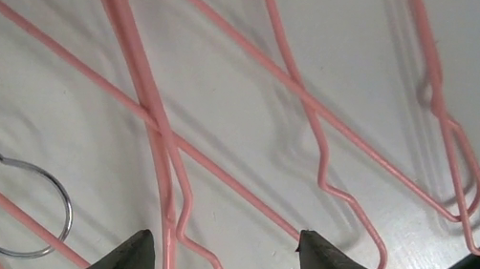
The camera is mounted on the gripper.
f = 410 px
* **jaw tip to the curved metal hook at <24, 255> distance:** 131mm
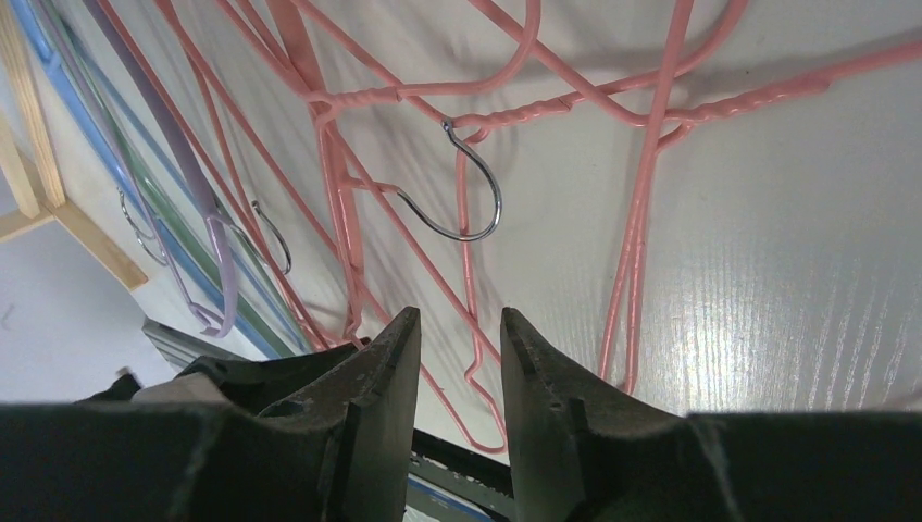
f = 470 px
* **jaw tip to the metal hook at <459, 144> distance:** 81mm
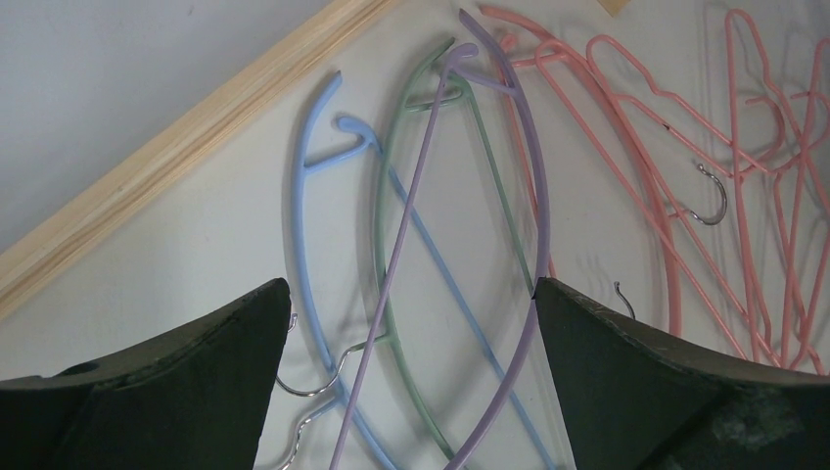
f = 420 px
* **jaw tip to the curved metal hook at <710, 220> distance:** 357mm
